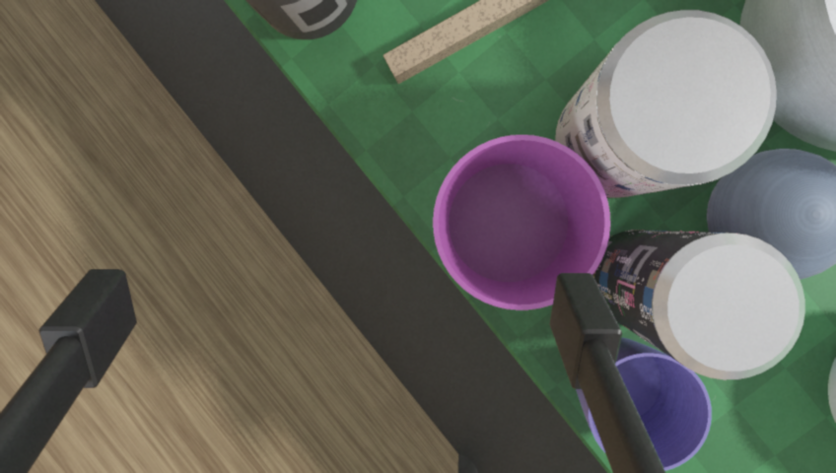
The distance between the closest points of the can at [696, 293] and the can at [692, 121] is 0.019 m.
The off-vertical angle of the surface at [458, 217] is 90 deg.
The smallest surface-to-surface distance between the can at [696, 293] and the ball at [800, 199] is 0.012 m.
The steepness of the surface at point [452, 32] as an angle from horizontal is 0 deg.
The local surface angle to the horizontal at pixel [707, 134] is 0 deg.
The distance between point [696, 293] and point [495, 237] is 0.145 m.
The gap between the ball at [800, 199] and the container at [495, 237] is 0.065 m.
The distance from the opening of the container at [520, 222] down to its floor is 0.088 m.
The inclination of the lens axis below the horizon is 85 deg.
